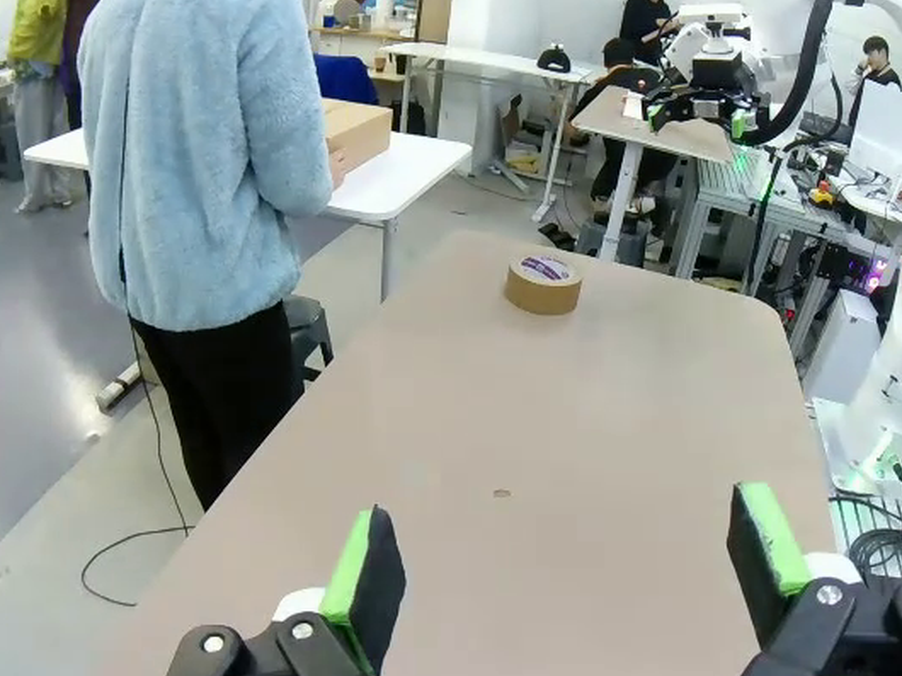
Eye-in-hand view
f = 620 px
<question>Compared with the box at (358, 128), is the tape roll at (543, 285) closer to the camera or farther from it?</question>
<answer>closer</answer>
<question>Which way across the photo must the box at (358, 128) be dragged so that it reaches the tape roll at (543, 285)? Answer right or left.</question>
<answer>right</answer>
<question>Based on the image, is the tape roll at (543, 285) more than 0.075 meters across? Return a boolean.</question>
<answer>True</answer>
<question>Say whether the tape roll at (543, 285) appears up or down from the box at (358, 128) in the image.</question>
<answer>down</answer>
